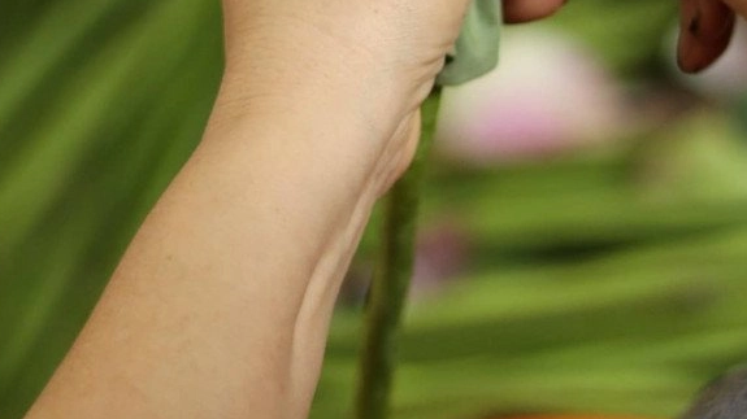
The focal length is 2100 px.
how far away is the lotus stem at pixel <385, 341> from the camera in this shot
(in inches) I'd estimate 22.2 inches.
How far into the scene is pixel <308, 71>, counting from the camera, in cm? 51.3 centimeters from the camera.
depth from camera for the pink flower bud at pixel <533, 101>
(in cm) Depth: 81.8 centimeters.
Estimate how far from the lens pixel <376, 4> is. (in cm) 52.2 centimeters, roughly.
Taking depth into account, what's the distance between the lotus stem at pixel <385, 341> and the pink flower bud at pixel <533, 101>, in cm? 26.7 centimeters
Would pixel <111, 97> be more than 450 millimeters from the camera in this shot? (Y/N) Y.
